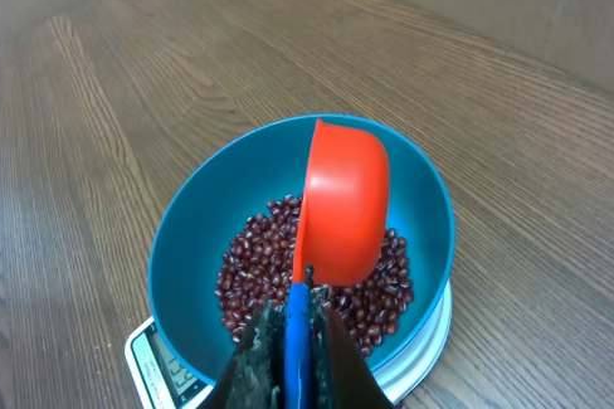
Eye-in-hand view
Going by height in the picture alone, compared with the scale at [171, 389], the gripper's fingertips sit higher.
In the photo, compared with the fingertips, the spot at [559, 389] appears lower.
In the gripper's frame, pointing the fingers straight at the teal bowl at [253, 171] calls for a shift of 40 millimetres to the left and 42 millimetres down.
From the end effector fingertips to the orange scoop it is 54 millimetres.
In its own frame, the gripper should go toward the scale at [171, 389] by 92 millimetres to the left and 167 millimetres down.
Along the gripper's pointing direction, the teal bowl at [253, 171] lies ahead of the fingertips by 190 millimetres.
